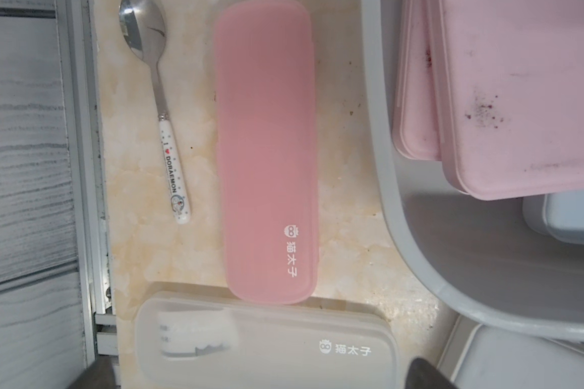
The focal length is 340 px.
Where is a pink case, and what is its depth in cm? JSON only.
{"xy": [265, 149], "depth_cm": 25.3}
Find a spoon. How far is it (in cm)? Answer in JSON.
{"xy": [172, 161], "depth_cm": 27.8}
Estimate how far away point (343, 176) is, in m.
0.257
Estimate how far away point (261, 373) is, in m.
0.273
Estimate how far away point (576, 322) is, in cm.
16.7
